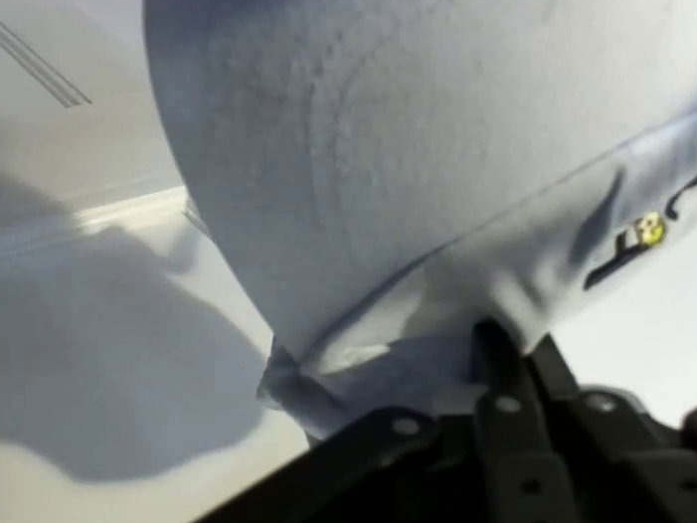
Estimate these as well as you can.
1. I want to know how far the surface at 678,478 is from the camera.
9.6 cm
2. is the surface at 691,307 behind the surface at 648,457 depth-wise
Yes
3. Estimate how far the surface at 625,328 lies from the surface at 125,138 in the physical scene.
44.2 cm
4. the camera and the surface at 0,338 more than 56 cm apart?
No
